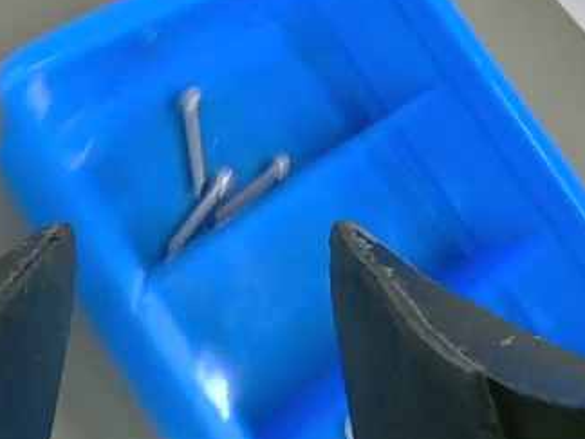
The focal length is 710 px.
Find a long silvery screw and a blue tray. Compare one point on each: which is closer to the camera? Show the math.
Long silvery screw: pixel (192, 98), depth ~ 34.6 cm
Blue tray: pixel (327, 53), depth ~ 38.3 cm
Depths: 34.6 < 38.3
Answer: long silvery screw
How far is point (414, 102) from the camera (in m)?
0.32
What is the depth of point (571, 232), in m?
0.31
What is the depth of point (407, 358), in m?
0.09
